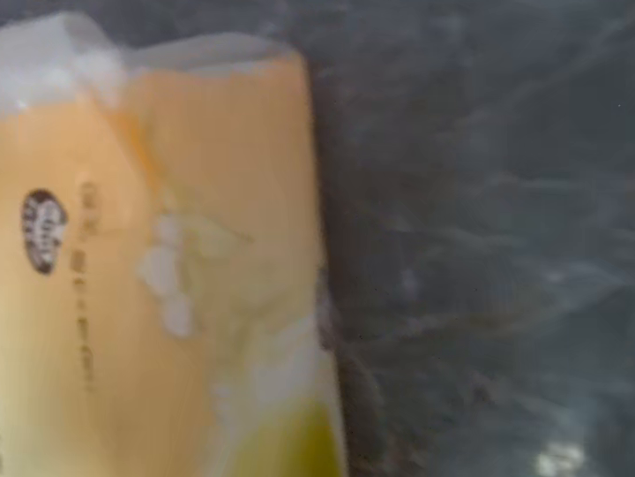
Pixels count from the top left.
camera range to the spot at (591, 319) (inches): 3.2
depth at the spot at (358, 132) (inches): 3.6
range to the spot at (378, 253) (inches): 3.6
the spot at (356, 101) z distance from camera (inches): 3.5
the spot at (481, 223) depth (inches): 3.3
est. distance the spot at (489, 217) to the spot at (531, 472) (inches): 1.2
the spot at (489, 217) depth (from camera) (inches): 3.3
